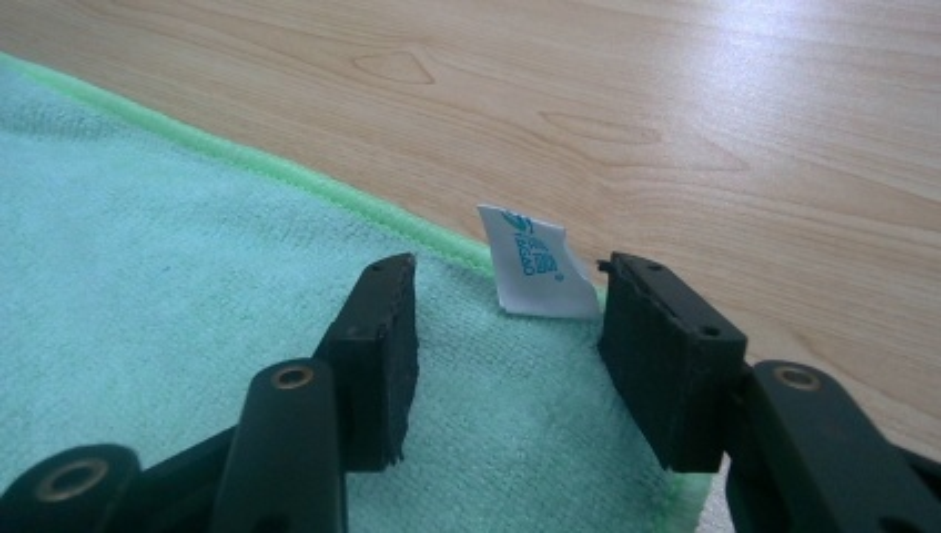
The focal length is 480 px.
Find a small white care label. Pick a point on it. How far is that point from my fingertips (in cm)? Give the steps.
Where the fingertips would meet: pixel (507, 294), depth ~ 11.2 cm
Small white care label: pixel (544, 285), depth ~ 9.2 cm
Forward = object depth - fingertip depth = 9.2 - 11.2 = -2.0 cm
Right of the fingertips ~ 0.5 cm
Down from the fingertips ~ -0.3 cm
Total distance = sqrt(forward**2 + right**2 + down**2) = sqrt((-2.0)**2 + 0.5**2 + (-0.3)**2) = 2.1 cm
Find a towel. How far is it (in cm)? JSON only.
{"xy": [187, 247], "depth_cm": 10.7}
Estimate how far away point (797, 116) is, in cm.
14.9
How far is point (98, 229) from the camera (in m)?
0.111
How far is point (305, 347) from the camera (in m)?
0.092
